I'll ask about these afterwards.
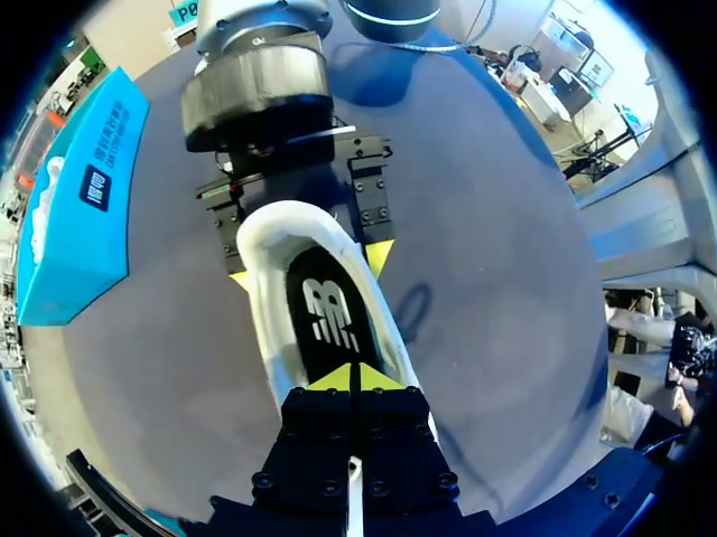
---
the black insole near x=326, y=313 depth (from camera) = 16.4cm
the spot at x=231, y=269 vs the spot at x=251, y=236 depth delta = 5.7cm
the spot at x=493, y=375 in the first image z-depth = 20.3cm
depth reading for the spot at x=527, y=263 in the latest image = 22.1cm
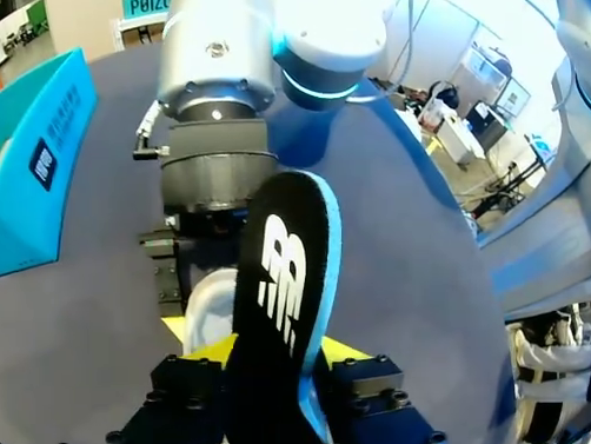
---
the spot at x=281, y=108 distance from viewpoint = 40.9cm
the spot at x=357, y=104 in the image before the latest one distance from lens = 23.7cm
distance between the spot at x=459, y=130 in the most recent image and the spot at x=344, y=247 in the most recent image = 222.7cm
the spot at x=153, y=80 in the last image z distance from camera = 40.0cm
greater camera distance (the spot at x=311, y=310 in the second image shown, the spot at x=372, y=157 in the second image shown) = The spot at x=372, y=157 in the second image shown
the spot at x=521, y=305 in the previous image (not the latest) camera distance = 21.5cm
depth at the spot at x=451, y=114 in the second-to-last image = 24.4cm
